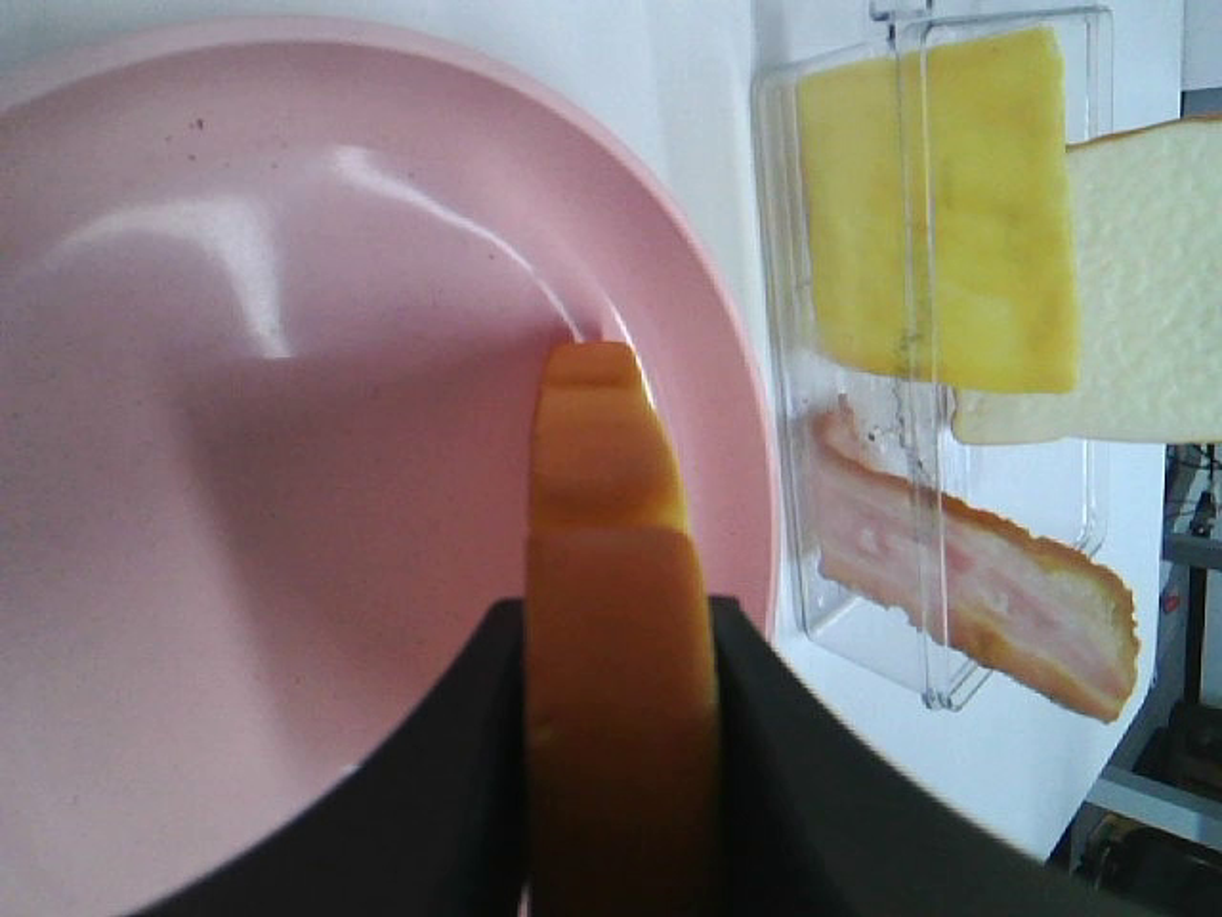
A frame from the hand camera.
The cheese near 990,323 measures 6.8 centimeters across.
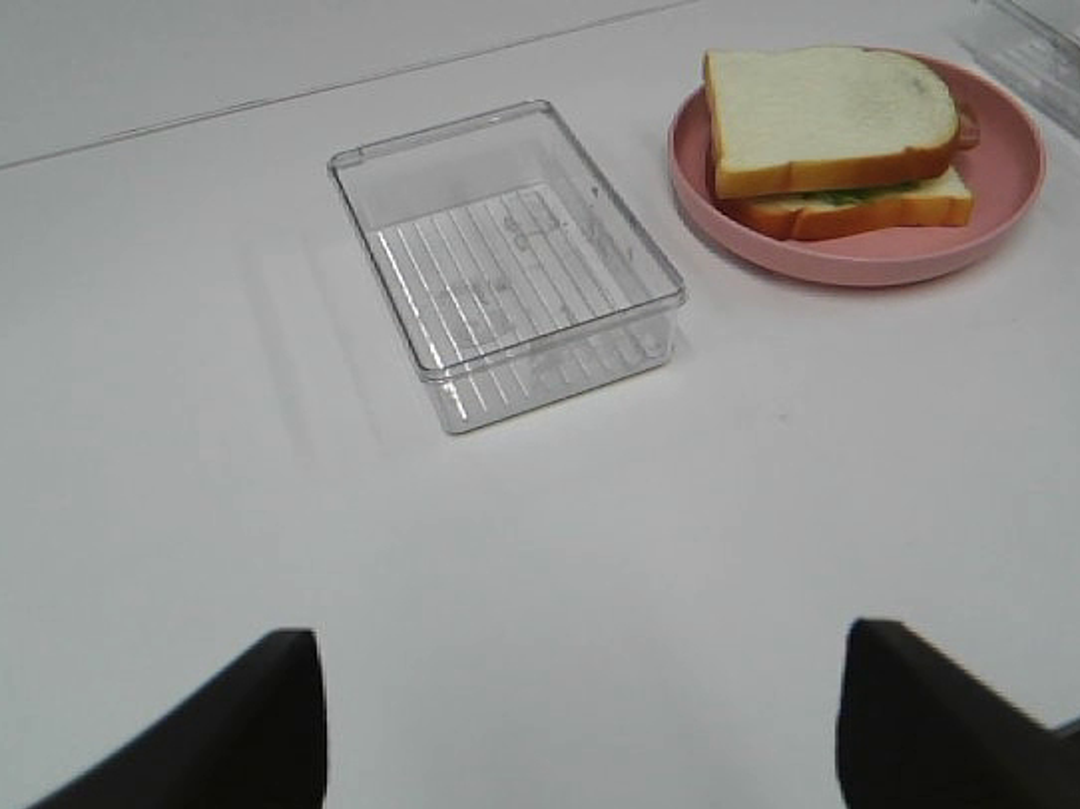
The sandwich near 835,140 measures 13.8 centimeters across.
